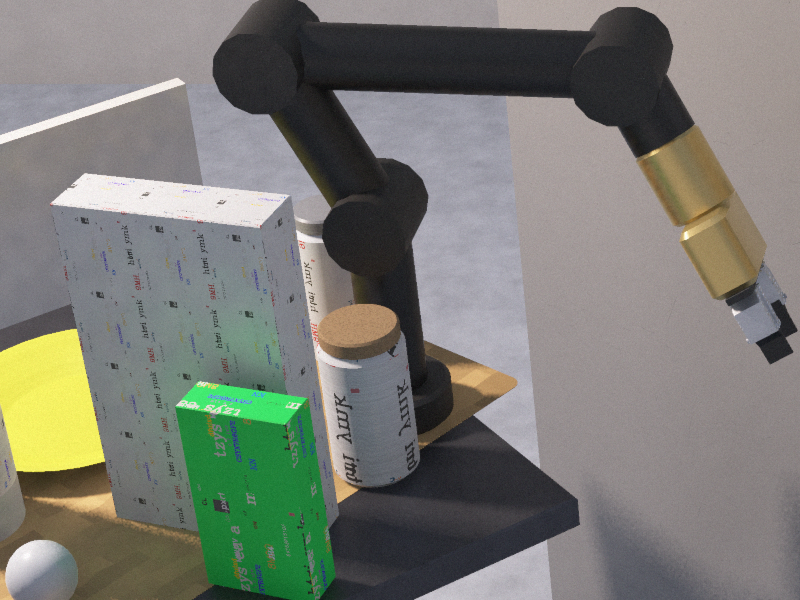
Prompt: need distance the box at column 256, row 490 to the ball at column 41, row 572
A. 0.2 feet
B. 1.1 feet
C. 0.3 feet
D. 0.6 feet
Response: D.

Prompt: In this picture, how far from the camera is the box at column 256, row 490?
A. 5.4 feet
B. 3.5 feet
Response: A.

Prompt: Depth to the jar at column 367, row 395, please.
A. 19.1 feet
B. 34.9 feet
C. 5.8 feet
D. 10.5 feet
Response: C.

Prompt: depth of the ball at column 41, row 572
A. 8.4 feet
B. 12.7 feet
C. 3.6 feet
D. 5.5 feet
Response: D.

